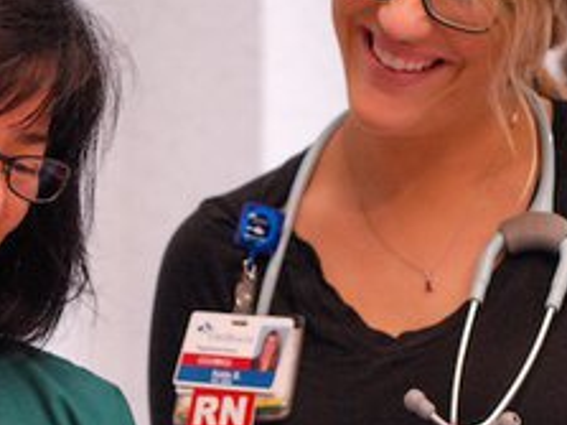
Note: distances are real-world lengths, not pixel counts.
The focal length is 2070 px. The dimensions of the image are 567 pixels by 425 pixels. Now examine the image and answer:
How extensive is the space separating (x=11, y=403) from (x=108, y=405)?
0.24ft

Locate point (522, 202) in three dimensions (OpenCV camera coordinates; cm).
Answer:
(20, -1, 181)

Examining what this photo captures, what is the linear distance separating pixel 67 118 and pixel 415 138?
0.42 metres

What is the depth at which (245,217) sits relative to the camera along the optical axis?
1.83m

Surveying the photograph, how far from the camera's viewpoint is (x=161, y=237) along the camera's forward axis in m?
4.13

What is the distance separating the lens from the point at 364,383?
1.75m

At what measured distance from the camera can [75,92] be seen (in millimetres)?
1478

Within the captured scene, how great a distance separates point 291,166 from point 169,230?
223 cm

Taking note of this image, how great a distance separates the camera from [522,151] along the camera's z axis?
1.84 meters

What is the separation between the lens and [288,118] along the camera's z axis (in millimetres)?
4086

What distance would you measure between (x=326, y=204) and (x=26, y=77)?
51 cm

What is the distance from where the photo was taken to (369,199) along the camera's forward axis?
1.86 meters

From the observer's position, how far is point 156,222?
13.6 ft

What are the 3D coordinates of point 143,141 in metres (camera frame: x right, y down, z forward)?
(-0.28, -0.14, 4.14)

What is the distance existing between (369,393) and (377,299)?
0.10m

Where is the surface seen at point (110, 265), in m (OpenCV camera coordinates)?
(-0.35, 0.11, 4.16)

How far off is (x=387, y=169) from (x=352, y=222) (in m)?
0.06

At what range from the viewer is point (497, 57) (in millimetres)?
1724
